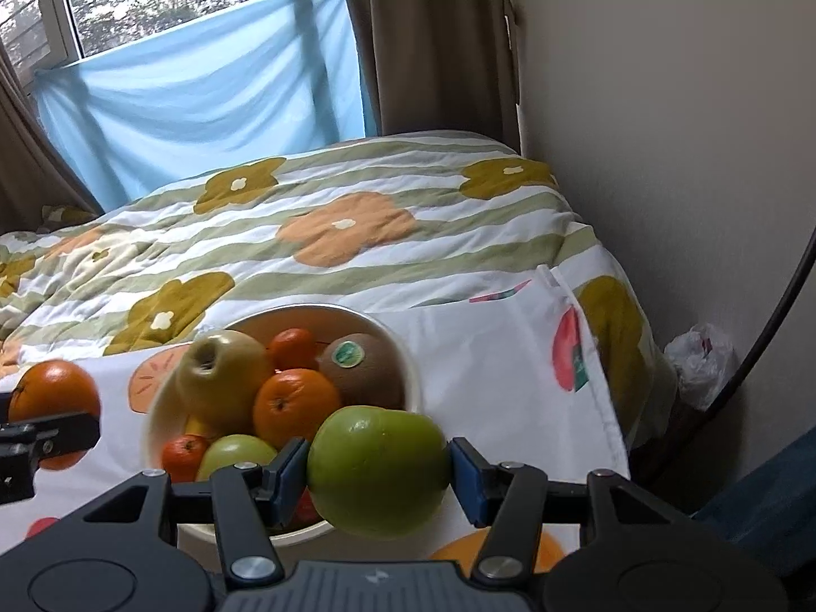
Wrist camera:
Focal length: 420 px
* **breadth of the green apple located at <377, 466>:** 0.04 meters
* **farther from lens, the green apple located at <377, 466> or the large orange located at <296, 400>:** the large orange
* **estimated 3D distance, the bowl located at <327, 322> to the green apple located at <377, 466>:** 0.23 meters
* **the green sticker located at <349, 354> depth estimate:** 0.28 meters
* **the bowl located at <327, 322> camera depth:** 0.33 meters
